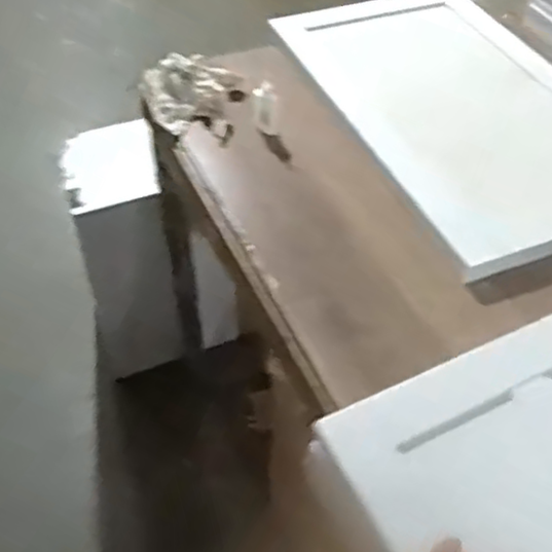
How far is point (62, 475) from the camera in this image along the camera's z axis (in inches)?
78.50

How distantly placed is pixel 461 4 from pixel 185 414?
4.150 ft

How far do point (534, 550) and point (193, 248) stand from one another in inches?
40.16

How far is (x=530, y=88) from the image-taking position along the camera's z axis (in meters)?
1.116

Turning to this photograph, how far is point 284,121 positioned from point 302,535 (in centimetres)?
85.3

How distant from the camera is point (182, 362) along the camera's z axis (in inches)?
78.20

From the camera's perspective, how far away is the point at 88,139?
1531mm

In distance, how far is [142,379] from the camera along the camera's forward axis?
1.984m

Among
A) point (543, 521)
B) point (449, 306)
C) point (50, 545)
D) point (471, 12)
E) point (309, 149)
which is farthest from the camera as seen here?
point (50, 545)

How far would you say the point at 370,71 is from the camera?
116.1 centimetres

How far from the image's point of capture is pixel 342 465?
637 mm

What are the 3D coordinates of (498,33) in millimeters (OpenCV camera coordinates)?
(397, -433, 1246)

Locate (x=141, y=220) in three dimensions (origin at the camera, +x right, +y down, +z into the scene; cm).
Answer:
(-33.3, -14.0, 181.3)

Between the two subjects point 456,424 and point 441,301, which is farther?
point 441,301

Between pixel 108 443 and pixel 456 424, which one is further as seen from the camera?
pixel 108 443

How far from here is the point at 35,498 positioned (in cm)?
196.0

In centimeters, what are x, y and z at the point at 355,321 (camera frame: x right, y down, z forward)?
(9.3, 5.2, 85.8)

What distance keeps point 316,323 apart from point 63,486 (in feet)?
4.507

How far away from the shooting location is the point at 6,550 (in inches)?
75.67

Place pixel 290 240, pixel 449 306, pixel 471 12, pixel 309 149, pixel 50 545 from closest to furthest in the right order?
pixel 449 306 → pixel 290 240 → pixel 309 149 → pixel 471 12 → pixel 50 545

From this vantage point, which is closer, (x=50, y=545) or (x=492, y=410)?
(x=492, y=410)

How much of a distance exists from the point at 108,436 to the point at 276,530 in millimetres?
655

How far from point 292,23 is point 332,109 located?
29.1 cm
